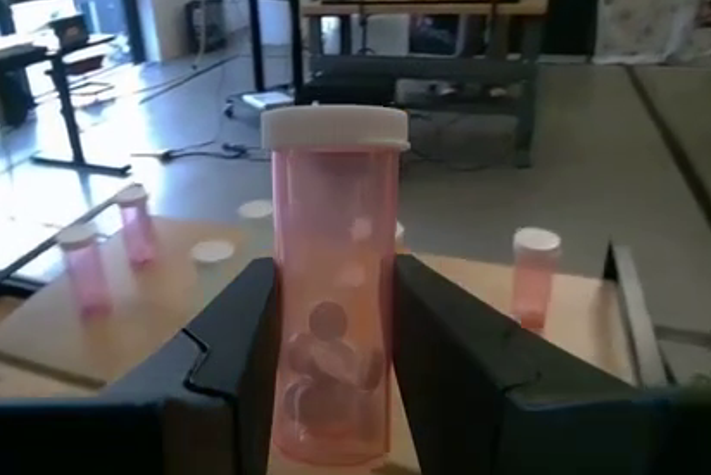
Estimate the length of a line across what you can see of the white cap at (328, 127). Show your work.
True span: about 2.5 cm
Endpoints: (263, 127), (408, 127)
Span in the image = 408 - 263 = 145 px
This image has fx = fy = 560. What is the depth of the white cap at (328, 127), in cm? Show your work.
Depth = focal length * true span / span in the image = 560 * 2.5 / 145 = 9.7 cm
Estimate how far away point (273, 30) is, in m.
4.35
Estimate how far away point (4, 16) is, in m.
4.20
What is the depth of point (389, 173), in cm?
9.8
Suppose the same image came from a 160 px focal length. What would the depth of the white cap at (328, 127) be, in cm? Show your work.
Depth = focal length * true span / span in the image = 160 * 2.5 / 145 = 2.8 cm
